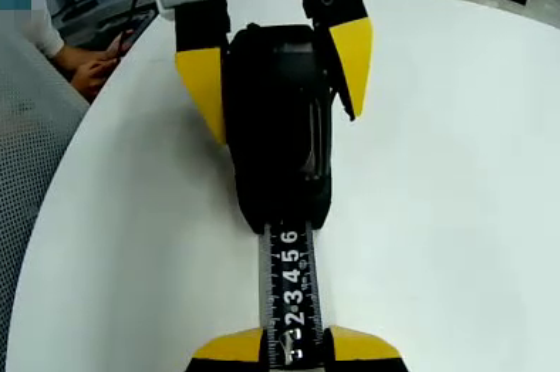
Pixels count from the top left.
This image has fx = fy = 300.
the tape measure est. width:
2 cm
